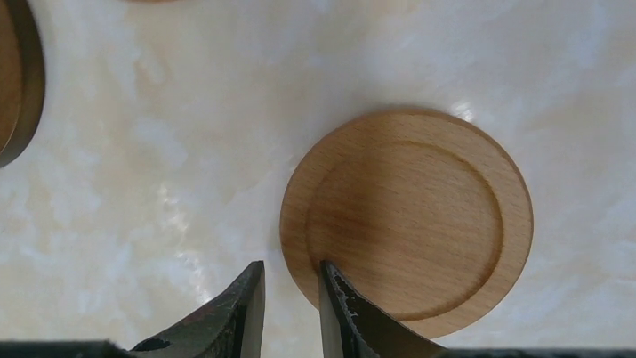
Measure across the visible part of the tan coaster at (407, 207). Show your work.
Actual size ≈ 8.7 cm
Opposite edges: (288, 184), (528, 251)
Apparent size = √((528 - 288)² + (251 - 184)²) = 249 px
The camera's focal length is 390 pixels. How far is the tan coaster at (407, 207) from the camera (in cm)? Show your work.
Depth = focal length · actual size / apparent size = 390 · 8.7 / 249 = 13.6 cm
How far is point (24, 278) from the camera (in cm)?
19.2
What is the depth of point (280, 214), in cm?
14.8
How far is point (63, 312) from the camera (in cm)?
19.4
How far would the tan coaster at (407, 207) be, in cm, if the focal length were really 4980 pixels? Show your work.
Depth = focal length · actual size / apparent size = 4980 · 8.7 / 249 = 174.0 cm
